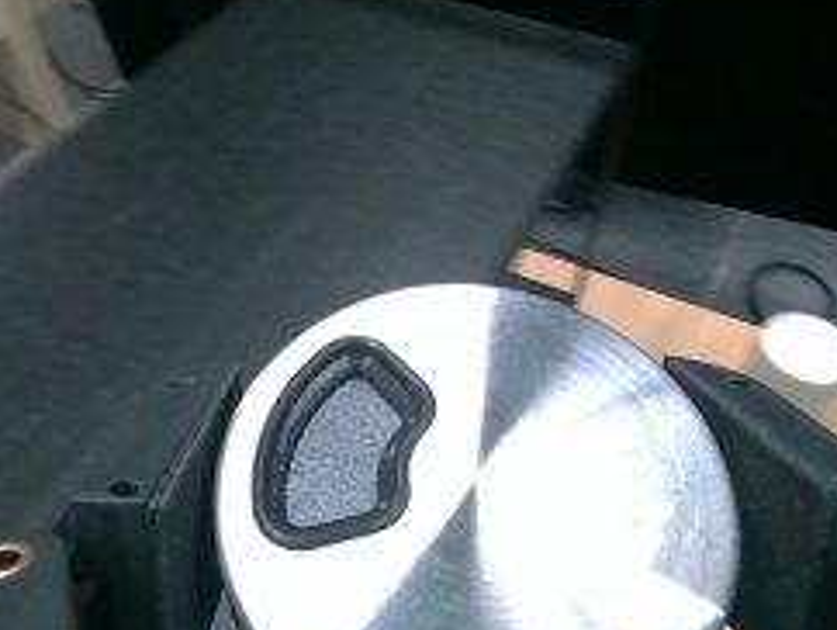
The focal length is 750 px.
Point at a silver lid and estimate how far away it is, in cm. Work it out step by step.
Pixel: (485, 569)
Endpoints: (219, 533), (734, 533)
Span in the image = 734 - 219 = 515 px
True span ≈ 5.3 cm
Distance from the camera = focal length × true span / span in the image = 750 × 5.3 / 515 = 7.7 cm
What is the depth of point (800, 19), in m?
1.015
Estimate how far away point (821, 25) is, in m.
1.010
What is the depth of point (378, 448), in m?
0.083
